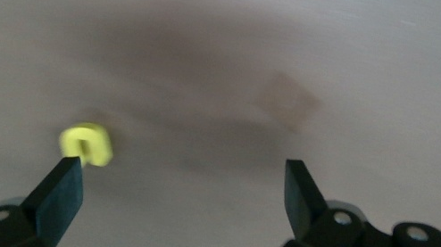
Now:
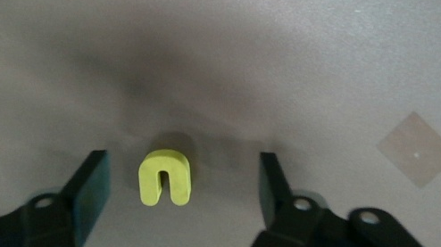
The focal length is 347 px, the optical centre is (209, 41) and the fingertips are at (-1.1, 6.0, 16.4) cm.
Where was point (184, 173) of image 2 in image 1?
[98, 139]
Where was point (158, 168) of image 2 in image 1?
[77, 137]
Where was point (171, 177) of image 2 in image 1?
[89, 144]
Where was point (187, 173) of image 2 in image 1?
[104, 140]
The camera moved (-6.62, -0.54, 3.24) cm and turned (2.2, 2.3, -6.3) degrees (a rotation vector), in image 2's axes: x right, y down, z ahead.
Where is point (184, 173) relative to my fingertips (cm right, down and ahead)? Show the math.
Same point in image 1: (98, 139)
Lens distortion: small
With the camera's turn undone = (98, 139) rotated by (-2.2, -2.3, 6.3) degrees = (70, 141)
Disparity in x = 70 - 184 = -114 px
Pixels from centre = 70 - 209 = -139 px
Depth = (focal length * move right - pixels from centre * move ahead) / disparity = (347 * (-6.62) - (-139) * 3.24) / (-114) = (-2297.14 - (-450.36)) / (-114) = -1846.78 / (-114) = 16.2 cm
Right of the camera = (x - centre x) * depth / focal length = (184 - 209) * 16.2 / 347 = -1.2 cm
Down from the camera = (y - centre y) * depth / focal length = (173 - 41) * 16.2 / 347 = 6.2 cm
Offset = (right, down, depth) - fingertips = (-1.2, 6.2, 16.2) - (-1.1, 6.0, 16.4) = (-0.1, 0.2, -0.2) cm
Between the fingers? yes
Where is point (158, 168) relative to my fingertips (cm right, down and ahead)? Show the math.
Same point in image 1: (77, 137)
Lens distortion: small
With the camera's turn undone = (77, 137) rotated by (-2.2, -2.3, 6.3) degrees = (48, 137)
Disparity in x = 48 - 158 = -110 px
Pixels from centre = 48 - 209 = -161 px
Depth = (focal length * move right - pixels from centre * move ahead) / disparity = (347 * (-6.62) - (-161) * 3.24) / (-110) = (-2297.14 - (-521.64)) / (-110) = -1775.5 / (-110) = 16.1 cm
Right of the camera = (x - centre x) * depth / focal length = (158 - 209) * 16.1 / 347 = -2.4 cm
Down from the camera = (y - centre y) * depth / focal length = (168 - 41) * 16.1 / 347 = 5.9 cm
Offset = (right, down, depth) - fingertips = (-2.4, 5.9, 16.1) - (-1.1, 6.0, 16.4) = (-1.3, -0.1, -0.3) cm
Between the fingers? yes
